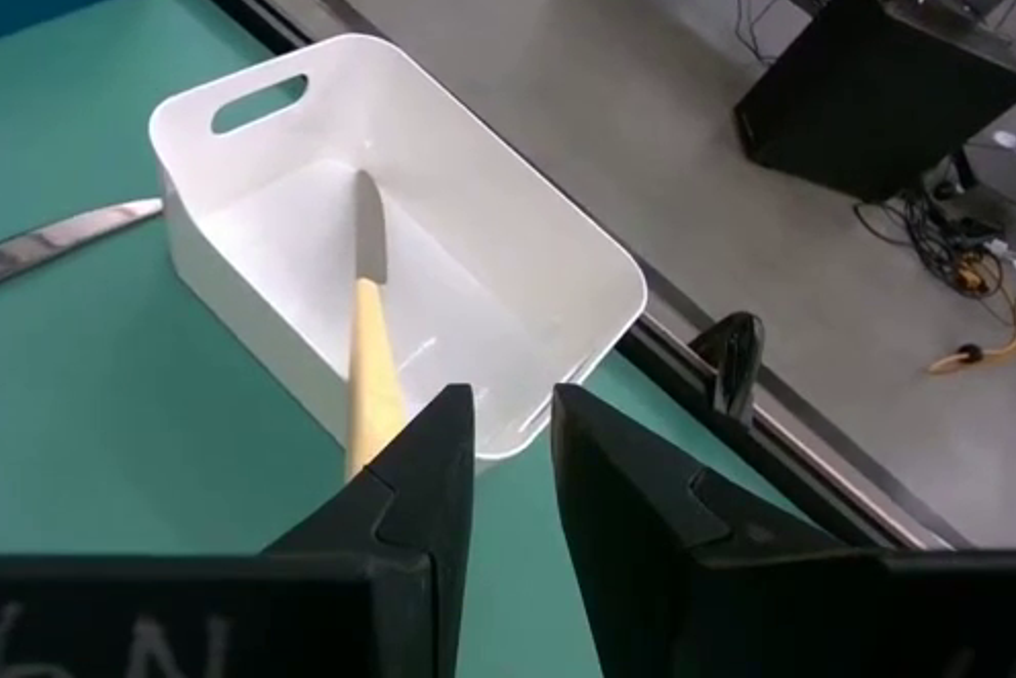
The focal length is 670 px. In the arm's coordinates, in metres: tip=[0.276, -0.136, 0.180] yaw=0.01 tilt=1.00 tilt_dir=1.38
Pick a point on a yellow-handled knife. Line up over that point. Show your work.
Yellow-handled knife: pixel (365, 320)
Going straight down, the gripper lands at: (337, 626)
Error right in the picture ≈ -0.010 m, ignoring height (the point only appears right of the landing spot because of the viewpoint)
Error up in the picture ≈ 0.104 m
Picture right, in the arm's axes = (cos(yaw), sin(yaw)) = (cos(0.01), sin(0.01)) = (1.000, 0.010)
Picture up, in the arm's axes = (-sin(yaw), cos(yaw)) = (-0.010, 1.000)
Move = error right × picture right + error up × picture up = -0.010 × (1.000, 0.010) + 0.104 × (-0.010, 1.000) = (-0.011, 0.104) m
Target = tip + move = (0.276, -0.136) + (-0.011, 0.104) = (0.265, -0.032) m
Distance to move = √((-0.011)² + 0.104²) = 0.105 m
Lined up to begin with (within 0.02 m)? 0.105 ≥ 0.02, so no
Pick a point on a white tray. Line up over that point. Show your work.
White tray: pixel (517, 207)
Going straight down, the gripper lands at: (337, 626)
Error right in the picture ≈ 0.059 m
Error up in the picture ≈ 0.185 m
Picture right, in the arm's axes = (cos(yaw), sin(yaw)) = (cos(0.01), sin(0.01)) = (1.000, 0.010)
Picture up, in the arm's axes = (-sin(yaw), cos(yaw)) = (-0.010, 1.000)
Move = error right × picture right + error up × picture up = 0.059 × (1.000, 0.010) + 0.185 × (-0.010, 1.000) = (0.057, 0.186) m
Target = tip + move = (0.276, -0.136) + (0.057, 0.186) = (0.333, 0.050) m
Distance to move = √(0.057² + 0.186²) = 0.195 m
Lined up to begin with (within 0.02 m)? 0.195 ≥ 0.02, so no
